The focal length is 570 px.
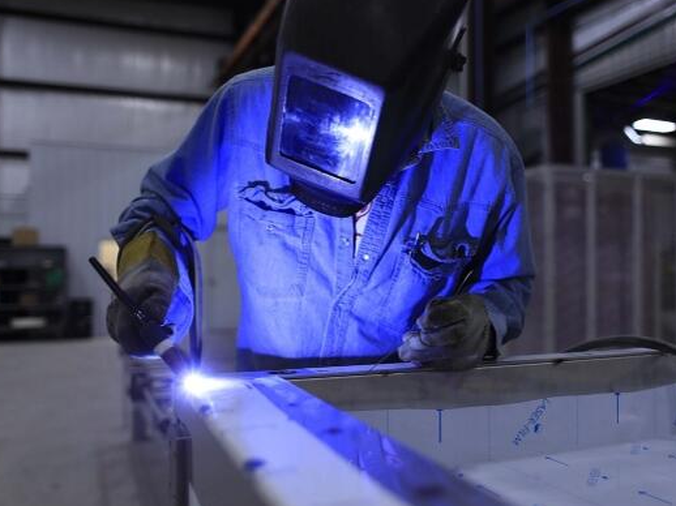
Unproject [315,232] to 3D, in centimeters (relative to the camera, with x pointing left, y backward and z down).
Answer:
(4, -110, -4)

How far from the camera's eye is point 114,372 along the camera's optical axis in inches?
209

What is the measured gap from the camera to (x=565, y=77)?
17.7 ft

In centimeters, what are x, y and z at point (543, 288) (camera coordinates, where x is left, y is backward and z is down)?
(-141, -387, 25)

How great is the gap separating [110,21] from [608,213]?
26.6 ft

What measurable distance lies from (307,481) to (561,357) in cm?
68

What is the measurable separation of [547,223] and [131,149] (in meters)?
6.39

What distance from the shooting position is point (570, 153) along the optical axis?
17.2ft

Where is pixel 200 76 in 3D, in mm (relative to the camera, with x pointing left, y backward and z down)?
(2303, -9645, -2963)

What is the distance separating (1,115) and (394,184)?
9.51 meters

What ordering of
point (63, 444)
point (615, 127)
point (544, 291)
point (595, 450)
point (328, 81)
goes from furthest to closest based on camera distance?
point (615, 127), point (544, 291), point (63, 444), point (595, 450), point (328, 81)

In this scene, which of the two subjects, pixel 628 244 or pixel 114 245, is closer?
pixel 628 244

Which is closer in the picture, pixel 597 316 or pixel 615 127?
pixel 597 316

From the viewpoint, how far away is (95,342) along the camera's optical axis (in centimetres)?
738

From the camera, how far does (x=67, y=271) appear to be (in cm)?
790

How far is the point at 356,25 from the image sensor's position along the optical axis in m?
0.66

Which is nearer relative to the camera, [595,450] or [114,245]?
[595,450]

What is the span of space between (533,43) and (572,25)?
84.3 inches

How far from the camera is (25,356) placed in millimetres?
6214

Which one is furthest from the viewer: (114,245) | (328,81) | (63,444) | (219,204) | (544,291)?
(114,245)

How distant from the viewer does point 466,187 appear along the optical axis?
1.12m

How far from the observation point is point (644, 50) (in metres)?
4.50

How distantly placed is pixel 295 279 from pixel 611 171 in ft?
12.2
